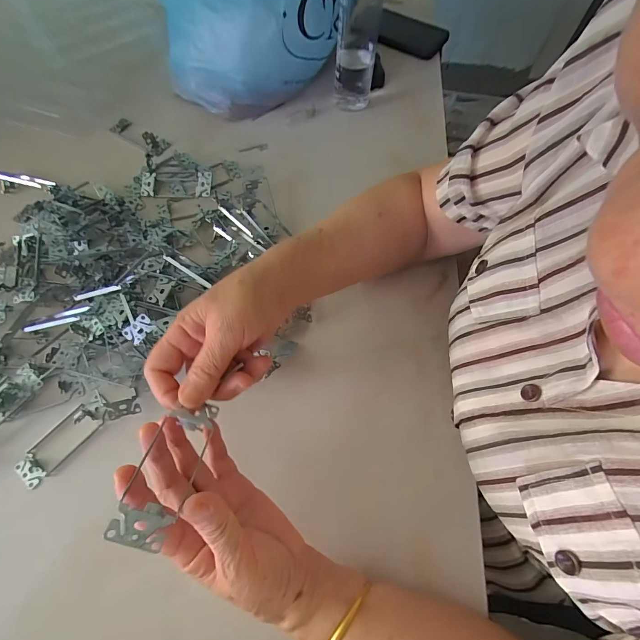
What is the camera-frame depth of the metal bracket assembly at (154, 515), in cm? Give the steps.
Edges: (207, 404), (135, 549)
True size parallel to the image plane ≈ 11.1 cm
Size in pixels = sqrt((207 - 135)^2 + (549 - 404)^2) = 162 px
Focal length ≈ 340 px
Depth = focal length * true size / size in pixels = 340 * 11.1 / 162 = 23.3 cm
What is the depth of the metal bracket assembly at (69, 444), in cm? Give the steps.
Edges: (17, 475), (134, 389)
True size parallel to the image plane ≈ 15.3 cm
Size in pixels = sqrt((134 - 17)^2 + (475 - 389)^2) = 145 px
Depth = focal length * true size / size in pixels = 340 * 15.3 / 145 = 35.9 cm
